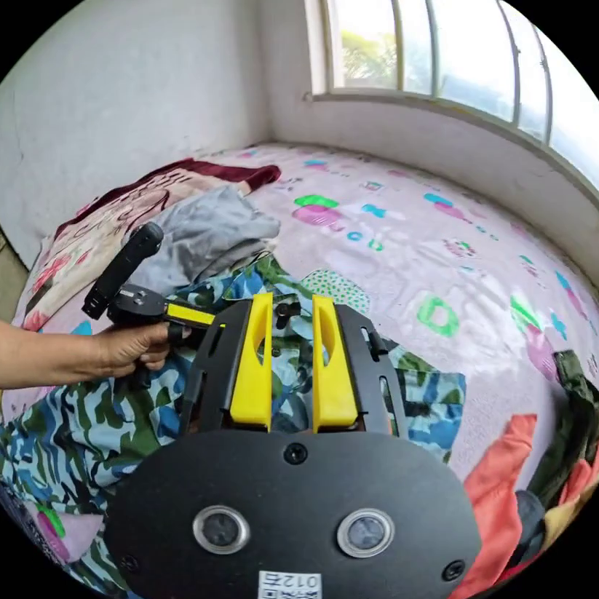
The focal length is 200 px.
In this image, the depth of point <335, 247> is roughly 23.3 inches.
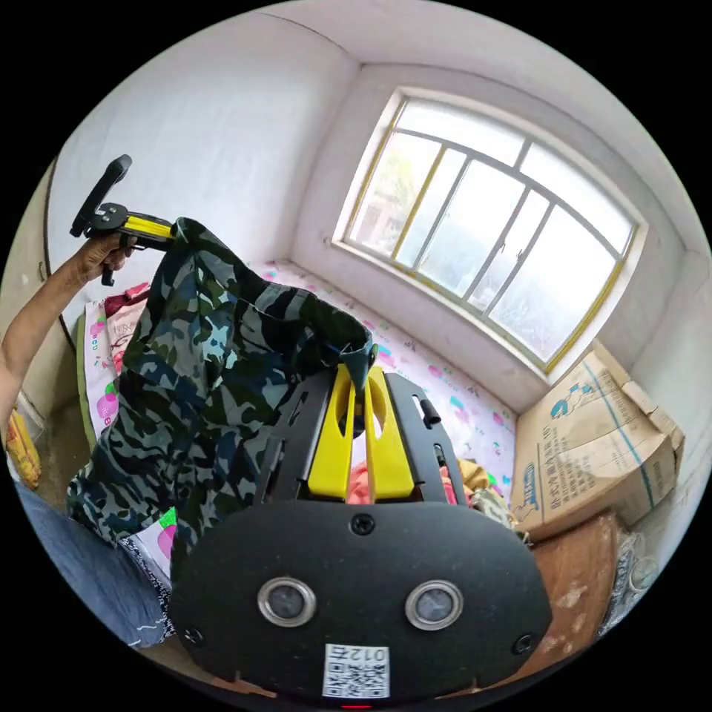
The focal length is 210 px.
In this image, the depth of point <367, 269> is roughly 94.0 inches.
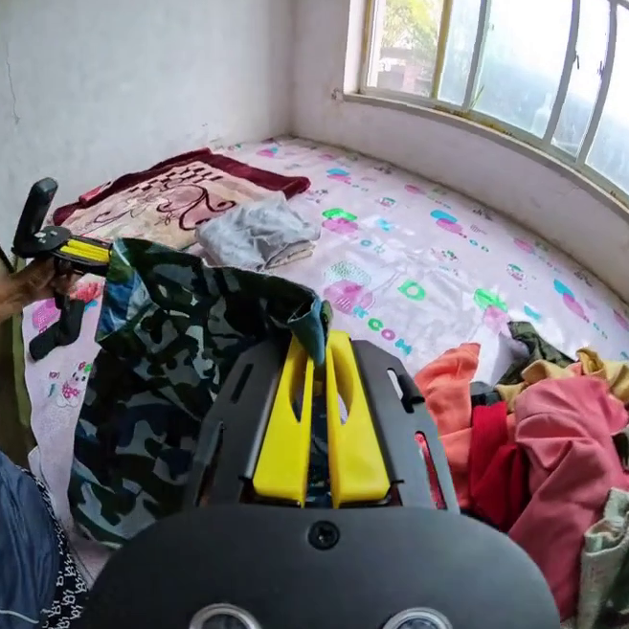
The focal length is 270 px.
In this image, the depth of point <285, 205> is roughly 45.9 inches.
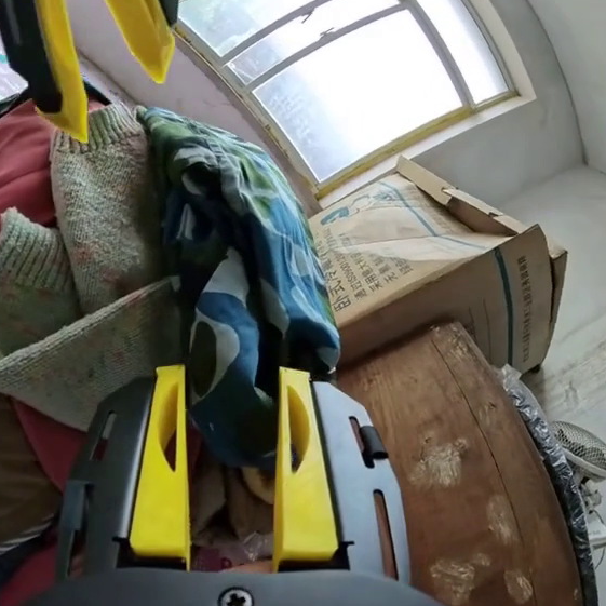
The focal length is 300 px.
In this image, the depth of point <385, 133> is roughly 96.3 inches.
